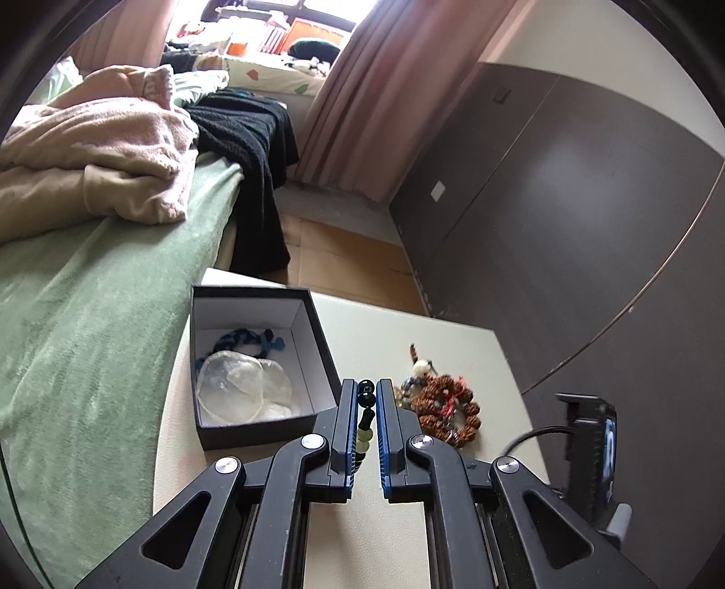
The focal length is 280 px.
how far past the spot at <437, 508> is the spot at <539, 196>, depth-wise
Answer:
652 mm
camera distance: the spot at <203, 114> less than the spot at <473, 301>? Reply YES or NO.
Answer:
YES
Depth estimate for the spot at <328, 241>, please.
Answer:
1185 mm
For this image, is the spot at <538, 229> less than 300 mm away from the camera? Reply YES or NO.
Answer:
NO
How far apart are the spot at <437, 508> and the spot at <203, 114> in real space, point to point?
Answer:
714 mm
